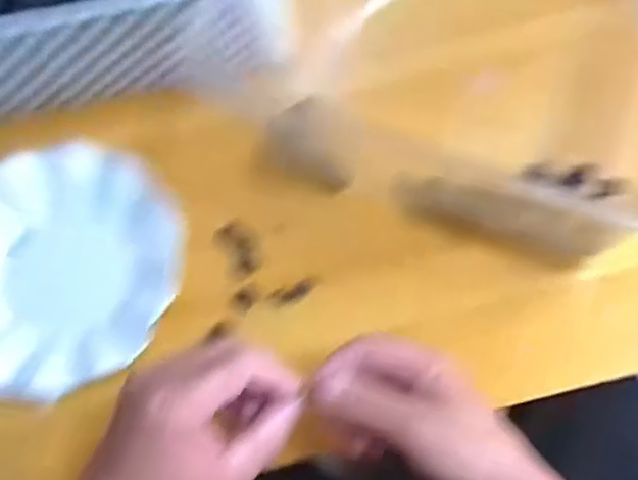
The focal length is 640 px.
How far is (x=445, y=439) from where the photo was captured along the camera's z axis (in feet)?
1.097

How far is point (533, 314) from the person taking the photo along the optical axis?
0.464 metres

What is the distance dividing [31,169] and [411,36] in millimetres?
318

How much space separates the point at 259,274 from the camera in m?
0.489

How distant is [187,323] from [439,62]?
11.61 inches

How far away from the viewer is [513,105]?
21.78 inches

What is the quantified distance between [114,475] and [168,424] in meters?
0.038

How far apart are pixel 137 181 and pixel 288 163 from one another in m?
0.119

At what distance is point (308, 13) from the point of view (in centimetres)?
63.3

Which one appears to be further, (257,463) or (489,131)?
(489,131)

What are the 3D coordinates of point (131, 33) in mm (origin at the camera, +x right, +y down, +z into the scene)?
(-126, -141, 489)

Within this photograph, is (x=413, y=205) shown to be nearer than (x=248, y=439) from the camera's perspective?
No

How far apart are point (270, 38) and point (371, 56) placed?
3.29 inches

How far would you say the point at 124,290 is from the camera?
0.500m

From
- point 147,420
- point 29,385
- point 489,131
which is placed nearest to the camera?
point 147,420

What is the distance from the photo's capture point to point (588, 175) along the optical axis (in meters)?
0.462

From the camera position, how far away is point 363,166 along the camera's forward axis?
512mm

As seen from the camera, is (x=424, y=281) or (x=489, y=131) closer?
(x=424, y=281)

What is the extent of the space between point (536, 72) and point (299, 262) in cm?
27.3

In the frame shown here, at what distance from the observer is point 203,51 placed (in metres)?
0.508

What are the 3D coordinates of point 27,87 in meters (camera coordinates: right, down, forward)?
(-0.218, -0.113, 0.545)

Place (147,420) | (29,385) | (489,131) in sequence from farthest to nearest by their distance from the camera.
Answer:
(489,131) > (29,385) > (147,420)

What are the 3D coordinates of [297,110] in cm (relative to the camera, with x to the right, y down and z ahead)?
(-1.3, -9.6, 50.3)
